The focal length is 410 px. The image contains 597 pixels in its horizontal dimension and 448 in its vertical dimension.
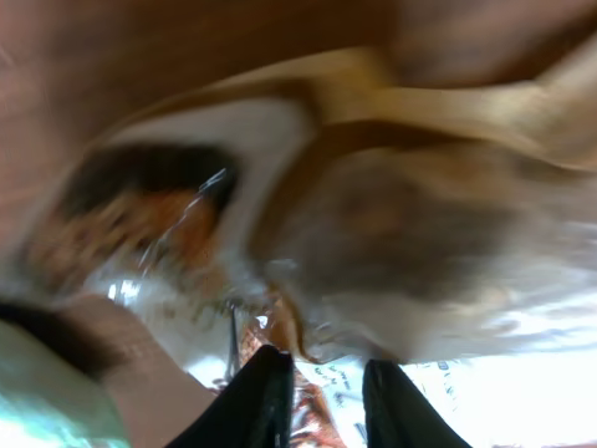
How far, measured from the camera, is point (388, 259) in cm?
9.3

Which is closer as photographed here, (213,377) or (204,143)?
(204,143)

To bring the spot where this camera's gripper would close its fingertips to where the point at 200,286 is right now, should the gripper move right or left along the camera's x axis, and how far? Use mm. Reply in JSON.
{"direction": "left", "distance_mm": 29}

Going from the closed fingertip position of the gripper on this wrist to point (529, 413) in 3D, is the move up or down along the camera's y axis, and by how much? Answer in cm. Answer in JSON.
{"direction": "down", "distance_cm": 2.6}

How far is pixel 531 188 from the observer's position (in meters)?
0.083

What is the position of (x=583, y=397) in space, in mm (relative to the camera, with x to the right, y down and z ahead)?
(88, 53, 117)

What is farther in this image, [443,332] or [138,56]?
[443,332]

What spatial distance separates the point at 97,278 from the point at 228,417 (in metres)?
0.058

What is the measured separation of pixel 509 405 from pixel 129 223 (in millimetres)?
120

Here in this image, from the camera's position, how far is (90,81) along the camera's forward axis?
7.8cm

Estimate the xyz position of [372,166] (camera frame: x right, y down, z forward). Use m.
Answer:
(0.015, -0.012, 0.083)

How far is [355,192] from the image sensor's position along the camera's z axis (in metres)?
0.086

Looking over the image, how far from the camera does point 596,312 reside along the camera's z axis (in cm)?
9.9

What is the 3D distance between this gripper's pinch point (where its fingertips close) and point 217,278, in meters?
0.032

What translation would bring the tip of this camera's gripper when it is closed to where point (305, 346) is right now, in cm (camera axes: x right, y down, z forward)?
(-0.3, -0.4, 0.5)

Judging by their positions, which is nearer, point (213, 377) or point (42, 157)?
point (42, 157)

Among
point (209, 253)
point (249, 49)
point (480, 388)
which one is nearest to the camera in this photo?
point (249, 49)

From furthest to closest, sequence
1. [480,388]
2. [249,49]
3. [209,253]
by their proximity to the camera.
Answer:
1. [480,388]
2. [209,253]
3. [249,49]

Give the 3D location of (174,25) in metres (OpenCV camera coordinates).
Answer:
(-0.022, -0.035, 0.073)

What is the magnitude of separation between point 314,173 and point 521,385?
90 mm

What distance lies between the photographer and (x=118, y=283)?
102mm

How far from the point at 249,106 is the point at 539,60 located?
0.187 ft

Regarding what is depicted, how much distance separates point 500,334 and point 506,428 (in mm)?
48

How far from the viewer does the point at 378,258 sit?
0.304 feet

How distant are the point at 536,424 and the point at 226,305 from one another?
0.108 meters

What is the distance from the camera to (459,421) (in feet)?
0.405

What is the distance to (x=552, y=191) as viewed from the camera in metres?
0.083
